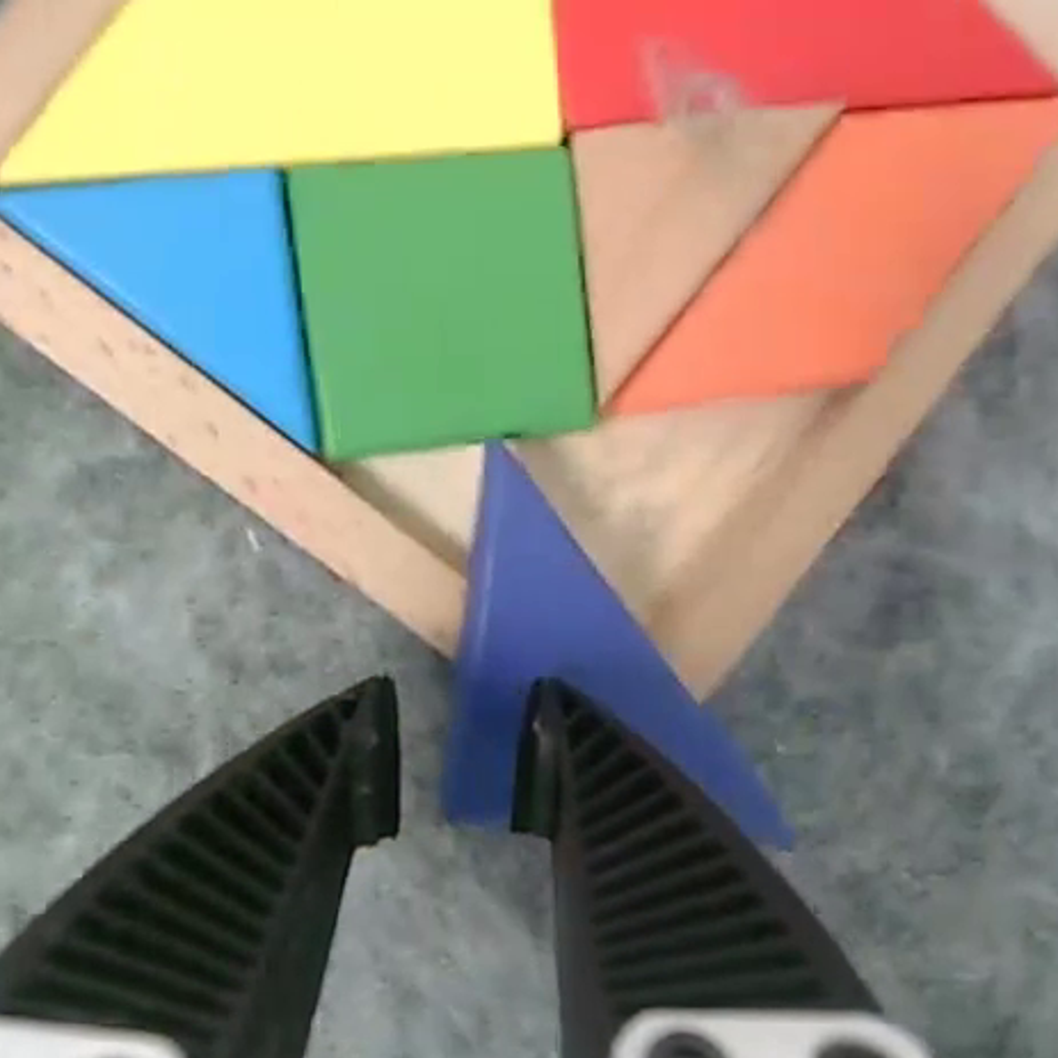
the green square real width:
4 cm
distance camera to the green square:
13 cm
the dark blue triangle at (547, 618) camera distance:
14 cm
